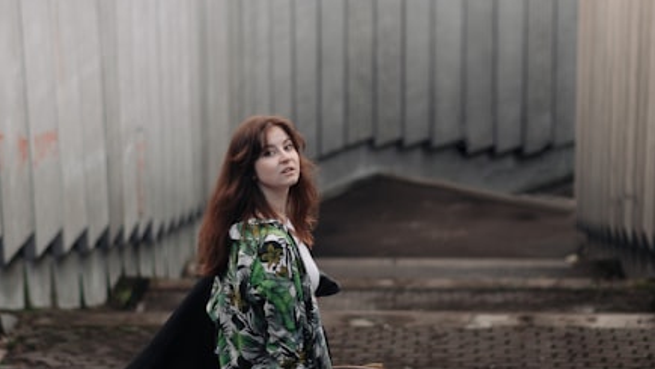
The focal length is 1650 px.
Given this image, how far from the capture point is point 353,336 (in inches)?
414

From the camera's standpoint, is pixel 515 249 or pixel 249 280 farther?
pixel 515 249

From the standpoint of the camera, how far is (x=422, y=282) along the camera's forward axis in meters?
14.9

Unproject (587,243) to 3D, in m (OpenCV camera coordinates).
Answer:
(3.47, 0.78, 22.06)

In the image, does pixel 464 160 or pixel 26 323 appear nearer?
pixel 26 323

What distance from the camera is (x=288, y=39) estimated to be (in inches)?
951

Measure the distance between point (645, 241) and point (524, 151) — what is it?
12135 millimetres

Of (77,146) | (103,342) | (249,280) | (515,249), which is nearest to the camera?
(249,280)

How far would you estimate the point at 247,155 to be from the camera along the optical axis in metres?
4.68

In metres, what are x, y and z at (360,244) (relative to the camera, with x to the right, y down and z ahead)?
(0.46, 0.84, 22.97)

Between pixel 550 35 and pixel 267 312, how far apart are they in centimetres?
2344

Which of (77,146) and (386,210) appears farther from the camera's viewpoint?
(386,210)

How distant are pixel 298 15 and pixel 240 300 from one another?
20.3m

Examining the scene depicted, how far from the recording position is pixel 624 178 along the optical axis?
17.7m

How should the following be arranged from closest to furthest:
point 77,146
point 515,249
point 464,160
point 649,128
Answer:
point 77,146, point 649,128, point 515,249, point 464,160

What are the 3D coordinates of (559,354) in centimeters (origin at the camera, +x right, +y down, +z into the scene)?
(138, 101, 984)

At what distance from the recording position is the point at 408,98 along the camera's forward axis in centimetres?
2718

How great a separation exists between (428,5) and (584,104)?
18.1 feet

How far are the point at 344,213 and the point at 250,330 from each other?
21.0m

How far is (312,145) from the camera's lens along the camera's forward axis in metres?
25.7

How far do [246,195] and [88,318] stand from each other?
6762mm

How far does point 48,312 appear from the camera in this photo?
11385mm

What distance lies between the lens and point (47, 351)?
32.7 feet
